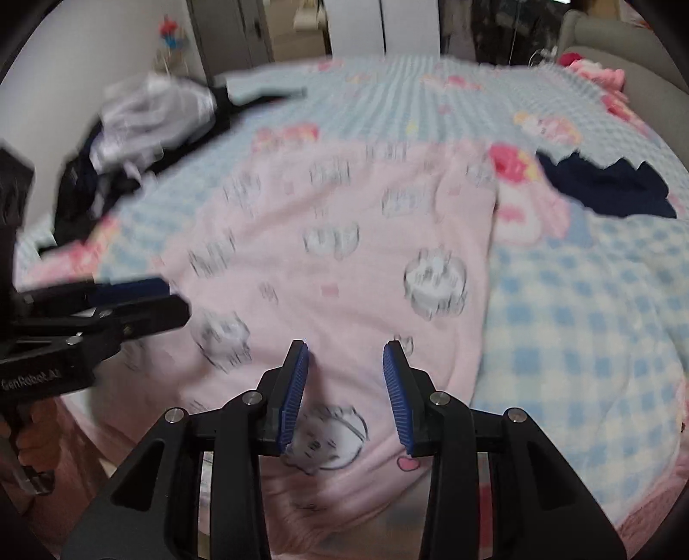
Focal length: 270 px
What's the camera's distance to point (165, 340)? ~14.9 cm
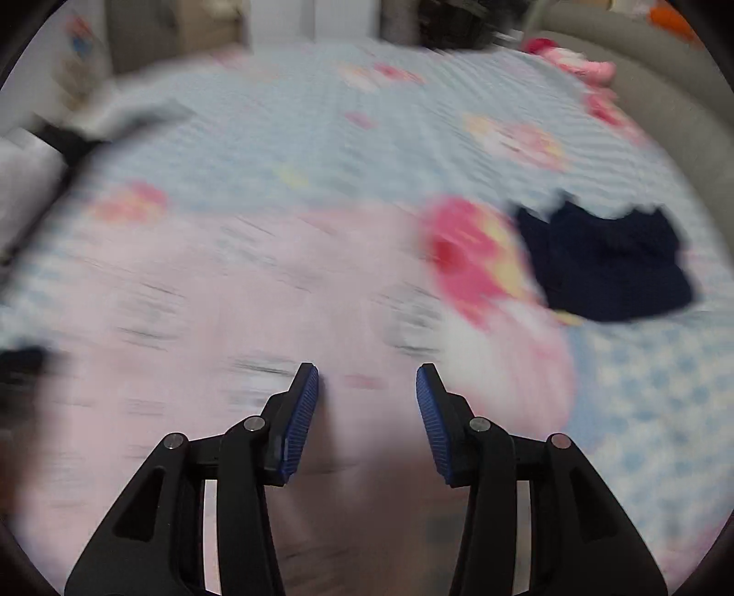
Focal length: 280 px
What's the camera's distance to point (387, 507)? ~9.9 cm
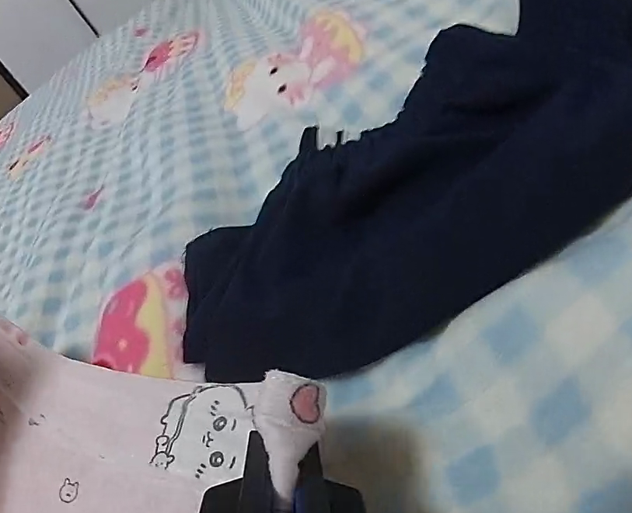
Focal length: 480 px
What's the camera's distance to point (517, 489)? ~9.3 cm
